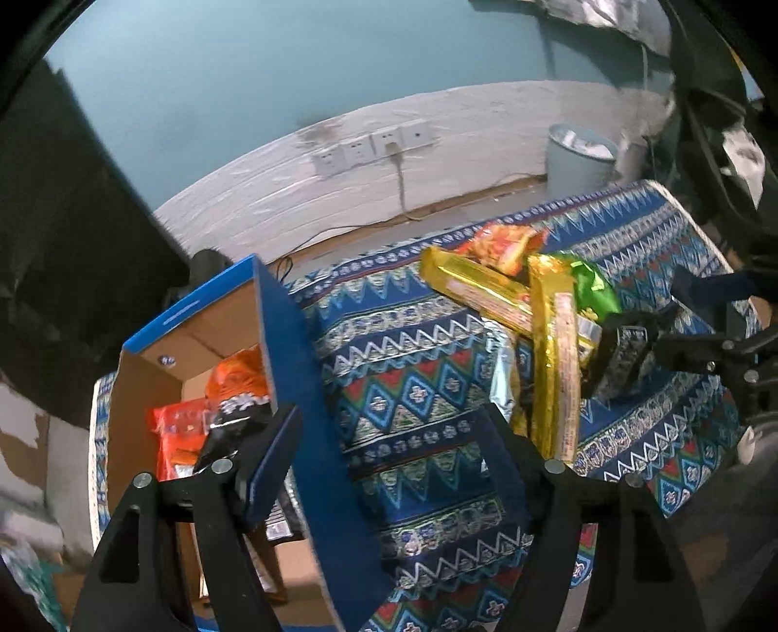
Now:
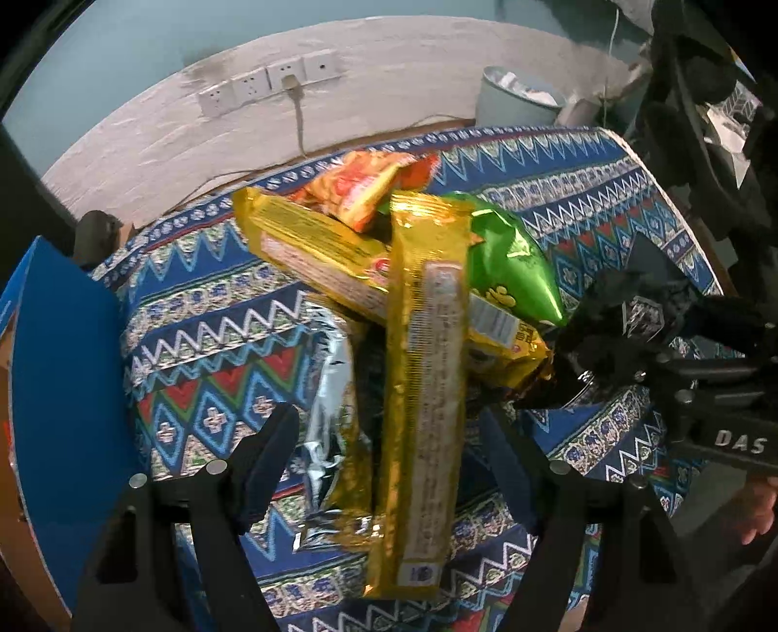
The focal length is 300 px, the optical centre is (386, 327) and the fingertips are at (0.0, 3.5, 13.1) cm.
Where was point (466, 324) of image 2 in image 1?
[577, 327]
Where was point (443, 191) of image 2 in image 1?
[545, 250]
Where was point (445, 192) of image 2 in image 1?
[550, 251]
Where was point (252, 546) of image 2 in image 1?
[441, 481]
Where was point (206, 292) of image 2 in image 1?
[400, 313]
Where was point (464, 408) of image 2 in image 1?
[579, 382]
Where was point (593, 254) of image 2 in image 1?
[646, 285]
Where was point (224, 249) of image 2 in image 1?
[408, 285]
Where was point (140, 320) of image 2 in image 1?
[344, 329]
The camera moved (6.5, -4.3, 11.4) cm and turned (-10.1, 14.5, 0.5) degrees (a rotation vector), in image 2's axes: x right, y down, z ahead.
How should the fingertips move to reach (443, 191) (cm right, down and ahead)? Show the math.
Same point in image 1: (545, 250)
Lens distortion: too large to triangulate
Depth ≈ 22.9 cm
Right of the camera ≈ 4.7 cm
Down from the camera ≈ -11.4 cm
From the fingertips = (right, down, depth) − fingertips = (4.7, -11.4, 22.9) − (0.0, 3.5, 13.1) = (4.7, -14.9, 9.8) cm
Would the fingertips close on that exact spot? no
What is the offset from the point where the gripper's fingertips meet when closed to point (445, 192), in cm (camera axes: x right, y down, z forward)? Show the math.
Same point in image 1: (550, 251)
Lens distortion: too large to triangulate
Depth ≈ 23.0 cm
Right of the camera ≈ 4.9 cm
Down from the camera ≈ -11.4 cm
From the fingertips = (right, down, depth) − fingertips = (4.9, -11.4, 23.0) − (0.0, 3.5, 13.1) = (4.9, -14.9, 9.9) cm
Would the fingertips close on that exact spot? no
